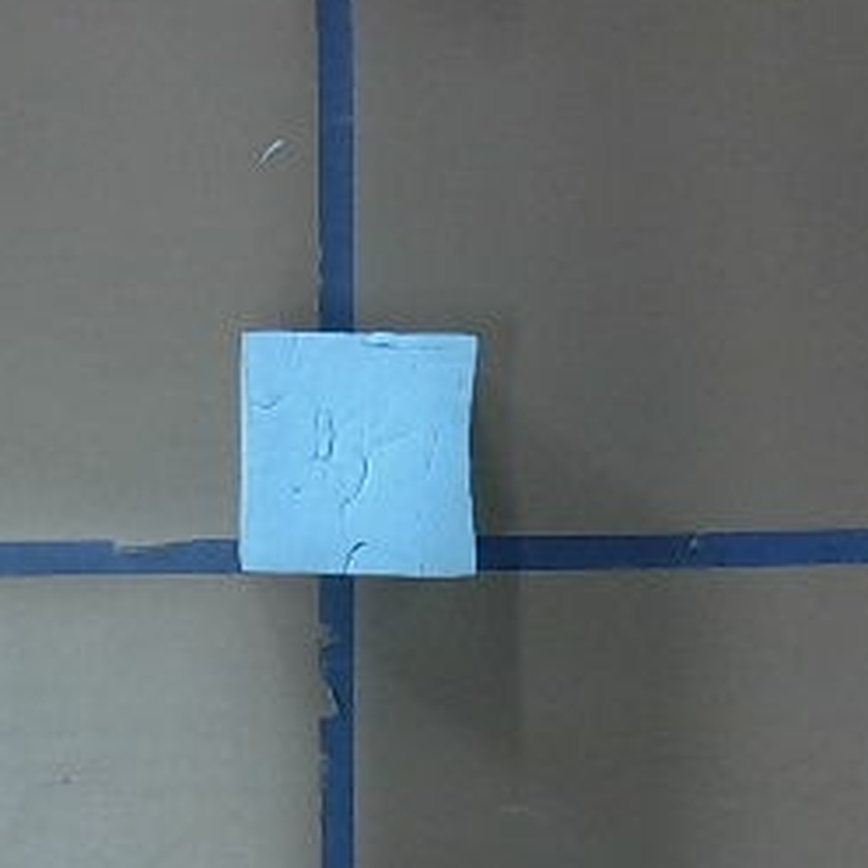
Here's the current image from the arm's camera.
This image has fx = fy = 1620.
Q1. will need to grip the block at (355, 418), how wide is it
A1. 0.055 m.

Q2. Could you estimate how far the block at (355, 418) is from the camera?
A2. 0.399 m.

